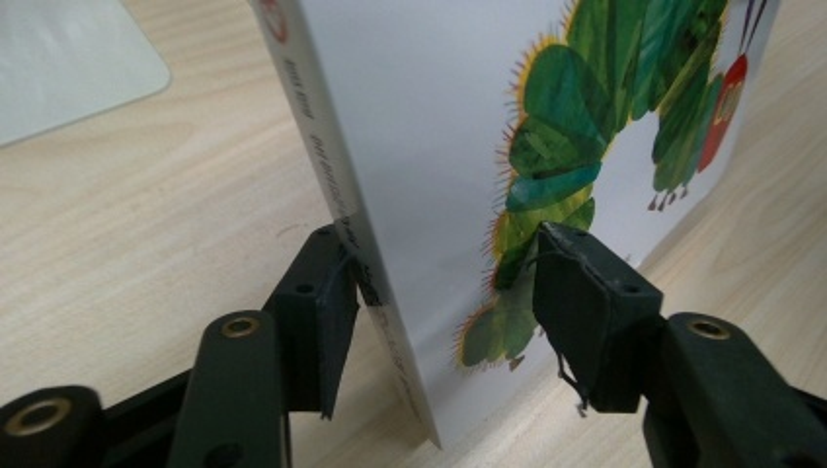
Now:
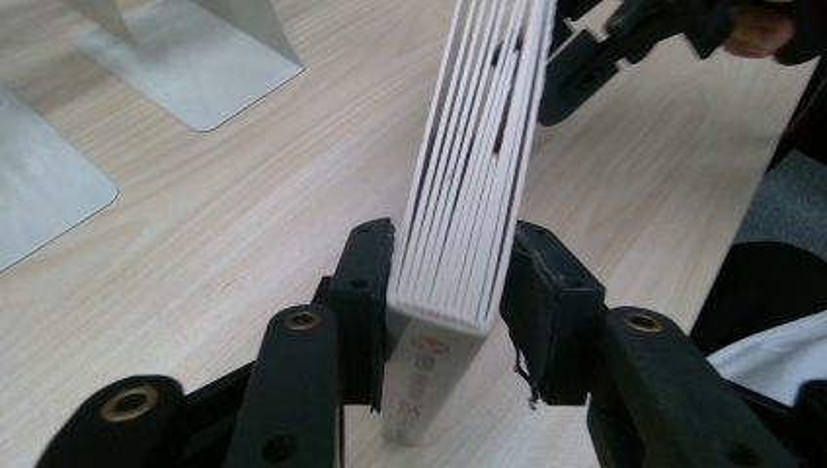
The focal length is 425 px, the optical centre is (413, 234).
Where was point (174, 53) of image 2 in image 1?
out of view
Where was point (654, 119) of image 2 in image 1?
[802, 156]
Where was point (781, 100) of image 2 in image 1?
out of view
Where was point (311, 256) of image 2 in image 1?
hidden
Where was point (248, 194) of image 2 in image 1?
hidden
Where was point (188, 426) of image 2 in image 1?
on the gripper
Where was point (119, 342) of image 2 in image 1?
[142, 269]
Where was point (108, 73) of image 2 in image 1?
out of view
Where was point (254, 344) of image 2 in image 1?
hidden
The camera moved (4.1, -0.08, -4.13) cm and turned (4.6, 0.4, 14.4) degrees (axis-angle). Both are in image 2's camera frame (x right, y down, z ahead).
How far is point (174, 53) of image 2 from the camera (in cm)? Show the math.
In image 1: out of view, so can't triangulate
Depth by eye ~ 28.3 cm
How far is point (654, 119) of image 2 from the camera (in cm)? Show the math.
In image 1: (802, 156)
Lens distortion: small
Without the rotation = (802, 156) rotated by (-4.6, -0.4, -14.4) degrees = (762, 100)
Disparity in x = 762 - 654 = 108 px
Pixels from centre = 762 - 413 = 349 px
Depth = (focal length * move right - pixels from centre * move ahead) / disparity = (425 * 4.1 - 349 * (-4.13)) / 108 = (1742.5 - (-1441.37)) / 108 = 3183.87 / 108 = 29.5 cm
